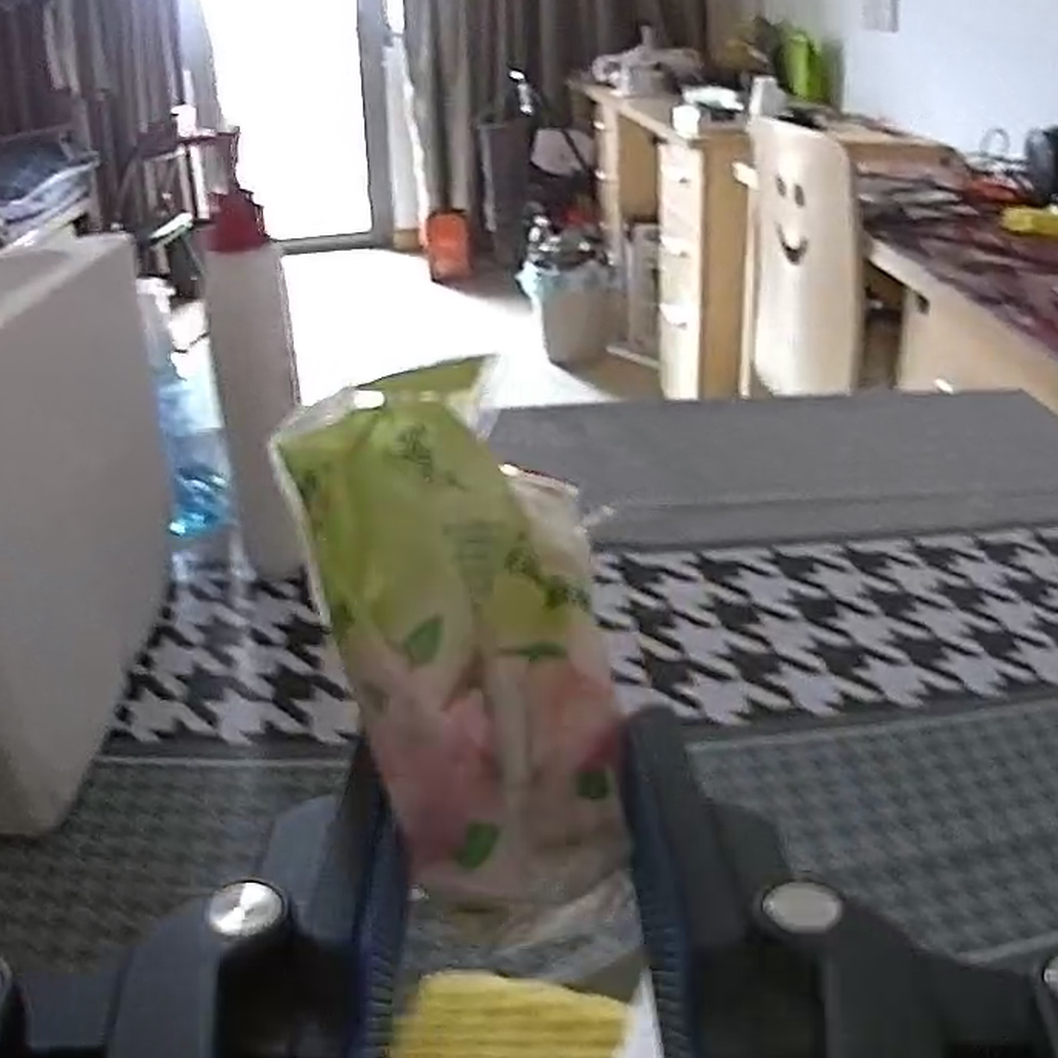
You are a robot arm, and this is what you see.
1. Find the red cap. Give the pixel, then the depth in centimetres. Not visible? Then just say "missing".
(236, 220), 37.1cm
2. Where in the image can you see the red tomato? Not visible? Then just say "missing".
missing
